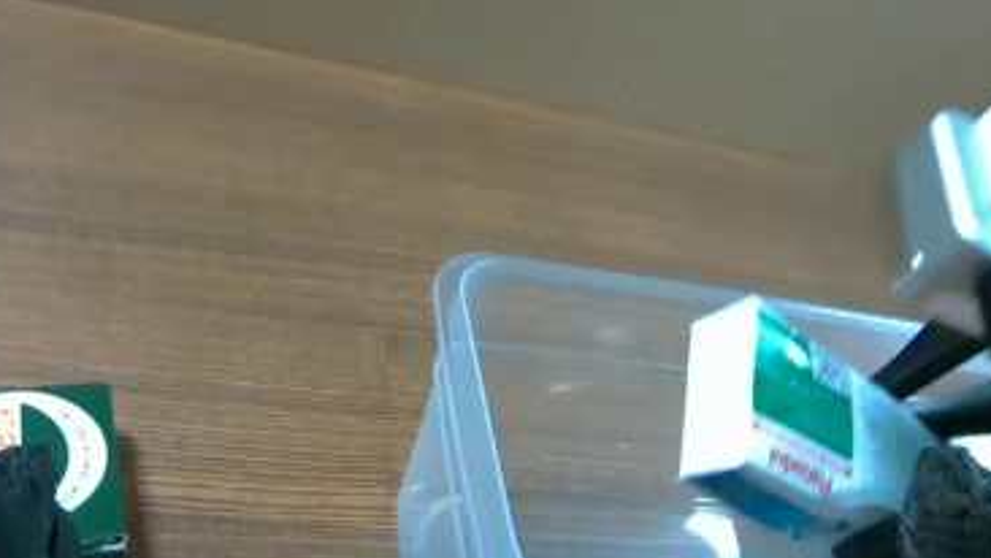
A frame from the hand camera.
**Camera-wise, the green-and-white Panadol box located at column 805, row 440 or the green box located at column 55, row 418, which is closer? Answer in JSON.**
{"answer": "green-and-white Panadol box"}

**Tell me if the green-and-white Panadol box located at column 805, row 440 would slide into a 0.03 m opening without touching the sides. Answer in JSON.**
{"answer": false}

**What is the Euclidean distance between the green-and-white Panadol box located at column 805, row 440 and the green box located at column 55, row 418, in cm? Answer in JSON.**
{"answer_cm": 21.7}

